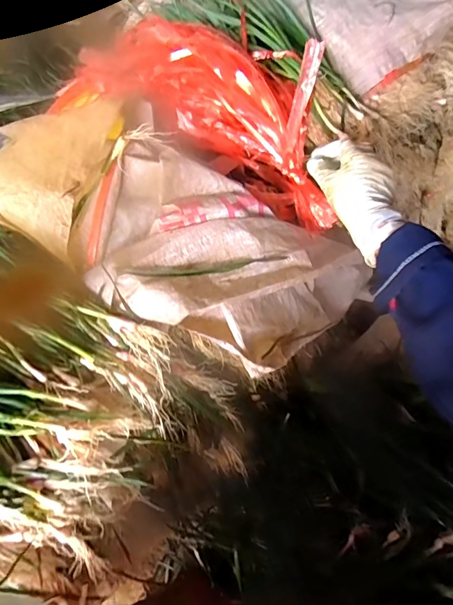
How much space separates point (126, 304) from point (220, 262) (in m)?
0.13

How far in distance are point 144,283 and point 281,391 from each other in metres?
0.32

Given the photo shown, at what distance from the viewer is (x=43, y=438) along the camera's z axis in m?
0.48

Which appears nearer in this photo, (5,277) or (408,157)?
(5,277)

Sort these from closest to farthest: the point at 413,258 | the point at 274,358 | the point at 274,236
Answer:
the point at 413,258, the point at 274,236, the point at 274,358

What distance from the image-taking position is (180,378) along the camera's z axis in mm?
558

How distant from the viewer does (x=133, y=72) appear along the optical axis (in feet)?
2.06

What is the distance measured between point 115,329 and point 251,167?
338 millimetres

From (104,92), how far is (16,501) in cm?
59.7

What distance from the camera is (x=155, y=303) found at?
0.49 metres

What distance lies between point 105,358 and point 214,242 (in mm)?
206

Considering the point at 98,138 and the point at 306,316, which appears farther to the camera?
the point at 306,316

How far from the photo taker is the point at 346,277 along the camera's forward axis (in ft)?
2.28

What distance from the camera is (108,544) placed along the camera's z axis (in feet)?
1.68

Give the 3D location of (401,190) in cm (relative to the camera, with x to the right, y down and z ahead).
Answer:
(39.0, -24.9, 88.3)

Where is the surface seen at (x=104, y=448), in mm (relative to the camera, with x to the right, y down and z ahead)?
(-155, 186, 504)

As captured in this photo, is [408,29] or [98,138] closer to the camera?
[98,138]

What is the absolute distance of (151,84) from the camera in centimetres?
61.4

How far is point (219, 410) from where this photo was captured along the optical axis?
58.9 cm

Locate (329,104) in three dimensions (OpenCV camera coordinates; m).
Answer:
(0.165, -0.316, 0.632)

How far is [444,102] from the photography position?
28.90 inches

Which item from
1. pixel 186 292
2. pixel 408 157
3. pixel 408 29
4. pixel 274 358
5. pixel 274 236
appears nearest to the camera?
pixel 186 292

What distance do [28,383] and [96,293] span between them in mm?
140
